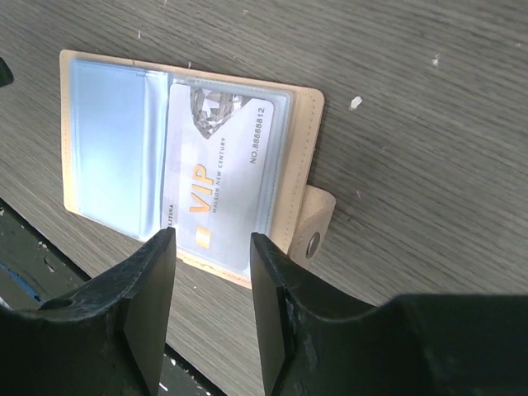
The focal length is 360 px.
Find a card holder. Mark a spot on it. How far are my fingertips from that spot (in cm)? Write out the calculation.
Where the fingertips would meet: pixel (209, 239), depth ≈ 14.9 cm
Card holder: pixel (189, 140), depth ≈ 17.9 cm
Ahead = object depth - fingertip depth = 17.9 - 14.9 = 3.0 cm
Right of the fingertips ≈ -1.1 cm
Down from the fingertips ≈ -4.6 cm
Straight-line distance = √(ahead² + right² + down²) = √(3.0² + (-1.1)² + (-4.6)²) = 5.6 cm
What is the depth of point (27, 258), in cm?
30.7
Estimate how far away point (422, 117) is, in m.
0.131
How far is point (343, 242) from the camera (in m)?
0.159
